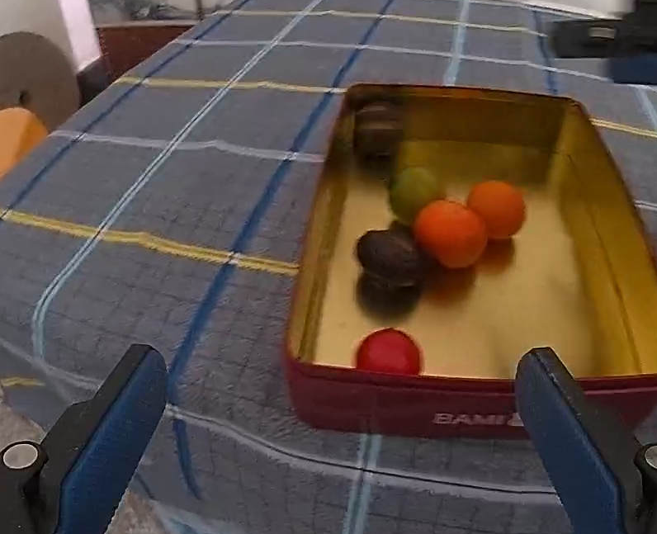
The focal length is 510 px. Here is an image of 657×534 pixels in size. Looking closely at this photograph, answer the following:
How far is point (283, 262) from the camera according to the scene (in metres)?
0.301

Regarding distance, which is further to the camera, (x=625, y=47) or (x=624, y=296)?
(x=624, y=296)

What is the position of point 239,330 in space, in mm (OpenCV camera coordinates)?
(-47, 34, 268)

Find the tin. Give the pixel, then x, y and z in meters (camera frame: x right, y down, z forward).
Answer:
(596, 218), at (0.174, -0.028, 0.297)

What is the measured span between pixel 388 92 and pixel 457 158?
0.233 ft

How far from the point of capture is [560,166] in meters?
0.350

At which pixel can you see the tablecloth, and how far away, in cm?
[172, 182], 36.0 cm

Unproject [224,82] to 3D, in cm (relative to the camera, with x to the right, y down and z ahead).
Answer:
(-10.3, -17.9, 47.0)

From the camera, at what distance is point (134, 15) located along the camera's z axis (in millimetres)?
1496

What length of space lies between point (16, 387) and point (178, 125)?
0.872ft

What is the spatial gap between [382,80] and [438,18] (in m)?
0.208

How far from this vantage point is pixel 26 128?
771 millimetres

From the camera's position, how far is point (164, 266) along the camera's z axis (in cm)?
30.2

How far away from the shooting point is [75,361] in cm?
26.6

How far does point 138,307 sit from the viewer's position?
0.280m

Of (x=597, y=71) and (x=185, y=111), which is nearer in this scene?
(x=185, y=111)

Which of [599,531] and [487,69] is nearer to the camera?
[599,531]

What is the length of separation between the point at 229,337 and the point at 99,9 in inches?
68.61

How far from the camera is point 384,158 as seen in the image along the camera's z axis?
1.185 ft
